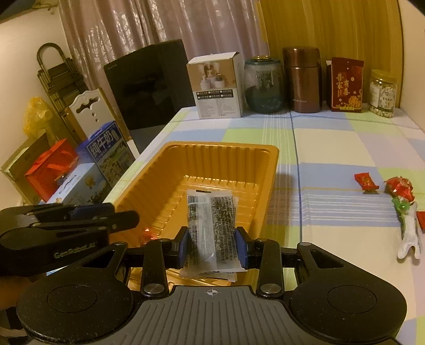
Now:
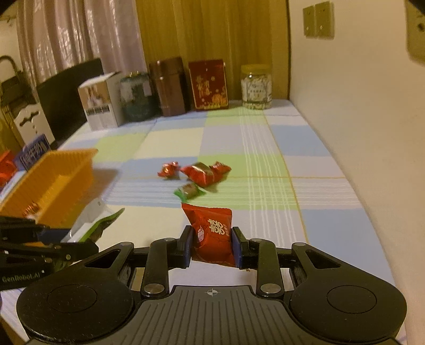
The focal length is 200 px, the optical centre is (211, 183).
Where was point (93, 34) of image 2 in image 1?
[158, 18]
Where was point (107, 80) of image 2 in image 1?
[233, 59]
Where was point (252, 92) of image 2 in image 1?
[384, 99]
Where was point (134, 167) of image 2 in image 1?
[314, 174]
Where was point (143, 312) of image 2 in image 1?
on the gripper
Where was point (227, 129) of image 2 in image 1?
[378, 138]
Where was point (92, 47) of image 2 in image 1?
[158, 31]
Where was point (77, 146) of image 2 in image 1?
[189, 137]
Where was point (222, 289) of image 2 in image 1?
on the gripper
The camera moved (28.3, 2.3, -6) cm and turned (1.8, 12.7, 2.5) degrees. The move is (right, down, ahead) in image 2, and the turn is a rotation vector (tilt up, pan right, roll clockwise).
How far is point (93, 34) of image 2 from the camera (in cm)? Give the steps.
Match in image 1: (158, 18)
Lens distortion: too large to triangulate
Depth: about 107.5 cm
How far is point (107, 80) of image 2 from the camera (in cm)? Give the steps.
Match in image 1: (233, 59)
Lens distortion: too large to triangulate
Depth: about 52.2 cm
